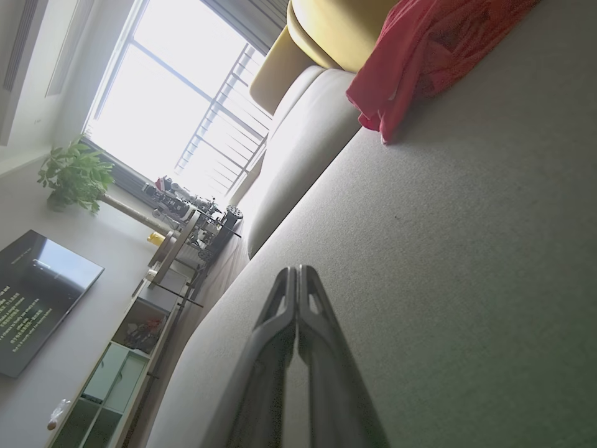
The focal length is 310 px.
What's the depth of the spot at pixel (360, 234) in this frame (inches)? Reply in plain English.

11.5 inches, roughly.

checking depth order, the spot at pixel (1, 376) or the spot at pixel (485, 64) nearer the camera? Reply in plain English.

The spot at pixel (485, 64) is closest.

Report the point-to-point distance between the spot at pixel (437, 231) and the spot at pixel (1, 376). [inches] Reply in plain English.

Best guess: 115.8 inches.

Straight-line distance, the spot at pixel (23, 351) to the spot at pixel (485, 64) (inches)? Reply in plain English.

Around 118.8 inches, point to point.

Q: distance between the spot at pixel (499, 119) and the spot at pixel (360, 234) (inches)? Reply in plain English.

5.4 inches

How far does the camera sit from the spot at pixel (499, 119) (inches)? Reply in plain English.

8.8 inches from the camera.

